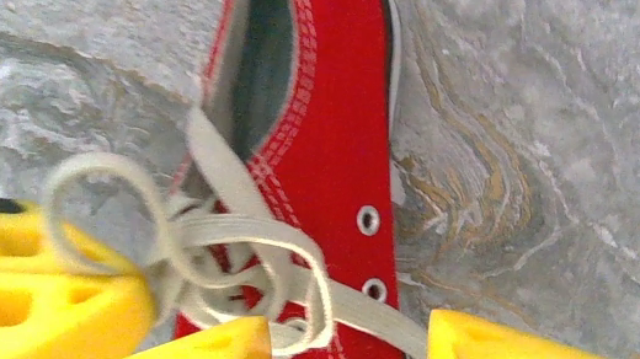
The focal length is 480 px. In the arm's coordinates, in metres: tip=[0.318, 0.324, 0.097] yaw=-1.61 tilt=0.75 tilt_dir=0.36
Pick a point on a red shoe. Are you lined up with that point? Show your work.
Red shoe: pixel (302, 65)
Where the gripper would land if it went straight down: (397, 318)
Error right in the picture ~ -0.018 m
Error up in the picture ~ 0.066 m
Picture right, in the arm's axes = (cos(yaw), sin(yaw)) = (cos(-1.61), sin(-1.61)) = (-0.039, -0.999)
Picture up, in the arm's axes = (-sin(yaw), cos(yaw)) = (0.999, -0.039)
Move = error right * picture right + error up * picture up = -0.018 * (-0.039, -0.999) + 0.066 * (0.999, -0.039) = (0.067, 0.015) m
Goal = tip + move = (0.318, 0.324) + (0.067, 0.015) = (0.385, 0.339) m
Length of the move = sqrt(0.067**2 + 0.015**2) = 0.069 m
Lined up (within 0.02 m)? 0.069 >= 0.02, so no
